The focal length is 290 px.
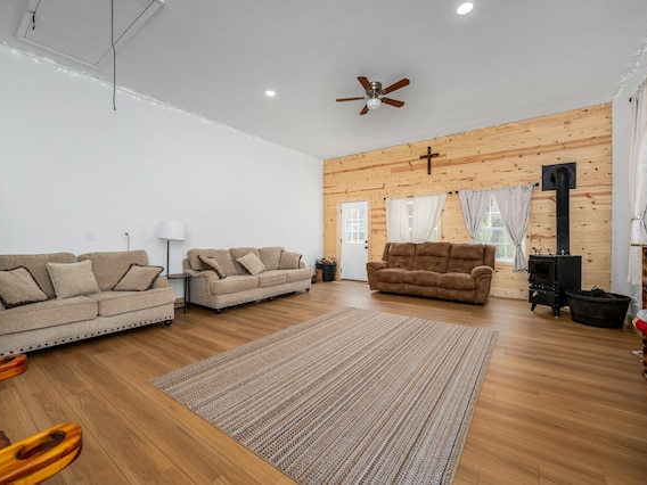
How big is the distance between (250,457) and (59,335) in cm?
254

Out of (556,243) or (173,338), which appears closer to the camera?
(173,338)

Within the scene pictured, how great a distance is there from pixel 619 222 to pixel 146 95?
278 inches

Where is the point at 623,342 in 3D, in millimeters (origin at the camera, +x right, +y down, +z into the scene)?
(3172, 1057, 3152)

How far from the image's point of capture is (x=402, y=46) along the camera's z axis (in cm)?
310

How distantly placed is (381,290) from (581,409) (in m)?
3.85

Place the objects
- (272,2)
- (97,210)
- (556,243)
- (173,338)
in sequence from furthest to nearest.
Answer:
(556,243) > (97,210) > (173,338) > (272,2)

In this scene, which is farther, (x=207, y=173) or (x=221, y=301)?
(x=207, y=173)

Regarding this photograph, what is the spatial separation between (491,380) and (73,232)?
4.79 m

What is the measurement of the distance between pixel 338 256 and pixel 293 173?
238cm

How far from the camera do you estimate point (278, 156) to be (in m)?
6.54

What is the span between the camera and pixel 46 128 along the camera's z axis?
339cm

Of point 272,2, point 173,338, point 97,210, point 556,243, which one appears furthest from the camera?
point 556,243

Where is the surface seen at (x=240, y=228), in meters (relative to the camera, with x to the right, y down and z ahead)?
(-1.64, -0.28, 5.71)

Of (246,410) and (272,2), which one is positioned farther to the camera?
(272,2)

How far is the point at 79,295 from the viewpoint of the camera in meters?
3.19

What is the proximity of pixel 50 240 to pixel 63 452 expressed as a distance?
3.93 m

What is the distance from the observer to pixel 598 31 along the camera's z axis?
2.95m

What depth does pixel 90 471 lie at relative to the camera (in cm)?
139

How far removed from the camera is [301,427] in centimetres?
174

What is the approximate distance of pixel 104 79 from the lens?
3.79m

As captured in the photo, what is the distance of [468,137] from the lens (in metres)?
5.72

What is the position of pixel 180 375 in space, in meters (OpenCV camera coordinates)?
(-1.16, 1.08, 2.33)
